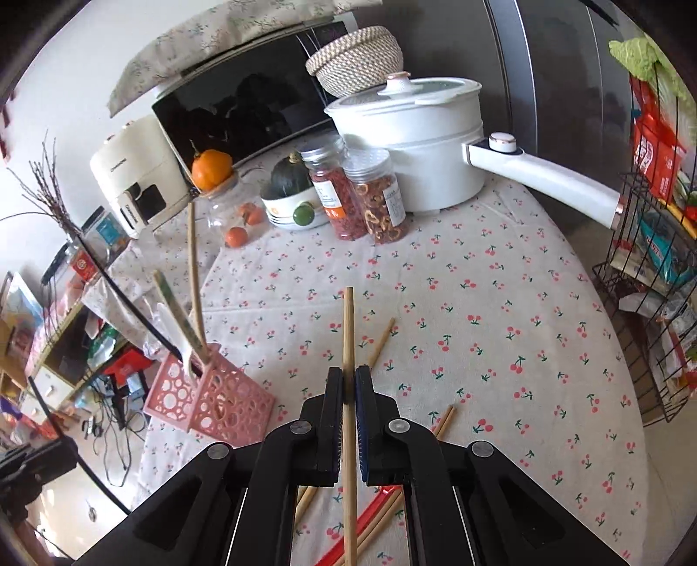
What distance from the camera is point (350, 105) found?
0.908 ft

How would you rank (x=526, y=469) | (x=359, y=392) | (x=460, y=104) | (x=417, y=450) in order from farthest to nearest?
1. (x=460, y=104)
2. (x=526, y=469)
3. (x=359, y=392)
4. (x=417, y=450)

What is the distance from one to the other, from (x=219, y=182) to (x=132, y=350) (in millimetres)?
794

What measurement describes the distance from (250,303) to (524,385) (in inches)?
13.75

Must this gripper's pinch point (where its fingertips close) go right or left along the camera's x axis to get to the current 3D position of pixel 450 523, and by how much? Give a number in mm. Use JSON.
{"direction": "right", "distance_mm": 21}

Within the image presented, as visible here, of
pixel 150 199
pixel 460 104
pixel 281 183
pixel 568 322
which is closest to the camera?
pixel 568 322

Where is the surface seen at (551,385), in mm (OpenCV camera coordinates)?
(176, 69, 180)

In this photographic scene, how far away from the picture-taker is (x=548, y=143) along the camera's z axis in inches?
13.80

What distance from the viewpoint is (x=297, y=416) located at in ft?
0.80

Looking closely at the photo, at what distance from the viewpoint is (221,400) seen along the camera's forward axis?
193mm

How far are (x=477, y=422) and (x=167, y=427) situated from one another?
36.9 cm

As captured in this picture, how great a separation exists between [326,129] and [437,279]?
1.585 feet

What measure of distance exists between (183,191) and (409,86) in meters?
0.57

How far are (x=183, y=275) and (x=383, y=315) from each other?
59.0 cm

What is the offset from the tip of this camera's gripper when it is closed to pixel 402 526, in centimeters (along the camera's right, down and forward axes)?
(3.9, 13.3, 2.3)

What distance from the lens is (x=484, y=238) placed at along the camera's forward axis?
310 millimetres

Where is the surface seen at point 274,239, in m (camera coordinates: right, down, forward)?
(-0.135, -0.118, 0.451)

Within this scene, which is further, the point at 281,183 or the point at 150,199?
the point at 150,199

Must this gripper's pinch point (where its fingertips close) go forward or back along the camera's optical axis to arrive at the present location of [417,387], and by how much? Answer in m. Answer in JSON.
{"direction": "forward", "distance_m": 0.098}

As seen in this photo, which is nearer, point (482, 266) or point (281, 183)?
point (482, 266)

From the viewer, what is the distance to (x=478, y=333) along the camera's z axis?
23.9 cm

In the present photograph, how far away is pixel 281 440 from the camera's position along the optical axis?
7.0cm

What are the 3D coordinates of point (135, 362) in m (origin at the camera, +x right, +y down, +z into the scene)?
(-0.853, 0.222, 0.792)

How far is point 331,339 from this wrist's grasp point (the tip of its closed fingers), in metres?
0.16

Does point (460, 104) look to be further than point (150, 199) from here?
No

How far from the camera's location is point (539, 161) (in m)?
0.21

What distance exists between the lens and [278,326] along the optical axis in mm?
325
